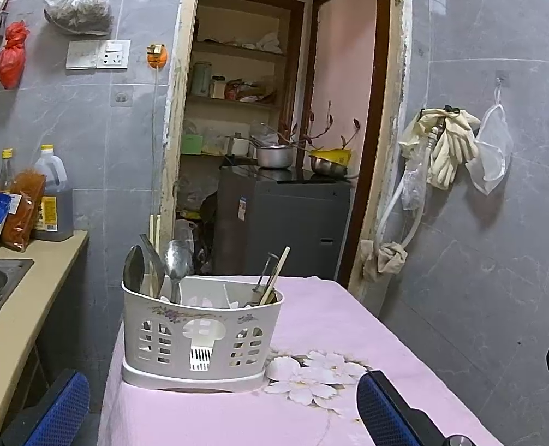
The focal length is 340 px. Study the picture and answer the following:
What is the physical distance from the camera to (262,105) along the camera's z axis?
223.1 centimetres

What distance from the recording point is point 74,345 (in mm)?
906

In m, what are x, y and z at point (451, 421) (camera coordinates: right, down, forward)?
(0.264, 0.260, 0.367)

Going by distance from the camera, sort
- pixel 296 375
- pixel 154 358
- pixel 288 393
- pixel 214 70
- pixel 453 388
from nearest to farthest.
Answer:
pixel 154 358 → pixel 288 393 → pixel 296 375 → pixel 453 388 → pixel 214 70

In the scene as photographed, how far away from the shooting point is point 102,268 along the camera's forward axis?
2.923 ft

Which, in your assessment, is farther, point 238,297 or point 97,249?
point 97,249

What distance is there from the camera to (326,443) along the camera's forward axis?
0.32 meters

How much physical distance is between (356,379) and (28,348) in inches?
19.20

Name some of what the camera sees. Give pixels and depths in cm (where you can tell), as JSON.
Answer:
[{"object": "doorway", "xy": [273, 144]}, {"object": "fork", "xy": [154, 270], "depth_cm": 35.2}, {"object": "tiled wall", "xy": [528, 225]}, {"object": "white plastic utensil caddy", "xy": [202, 335], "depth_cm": 34.2}]

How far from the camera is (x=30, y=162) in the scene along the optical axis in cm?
73.9

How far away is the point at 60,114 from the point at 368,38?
4.538ft

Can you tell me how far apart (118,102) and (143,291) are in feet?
2.15

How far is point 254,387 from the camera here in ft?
1.29

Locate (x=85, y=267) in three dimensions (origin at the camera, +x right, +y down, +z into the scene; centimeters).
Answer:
(-55.2, 11.8, 86.9)

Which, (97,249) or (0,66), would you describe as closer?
(0,66)

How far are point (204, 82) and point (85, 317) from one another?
5.538 ft

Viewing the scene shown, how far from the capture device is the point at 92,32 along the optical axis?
682 millimetres

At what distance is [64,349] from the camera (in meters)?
0.90
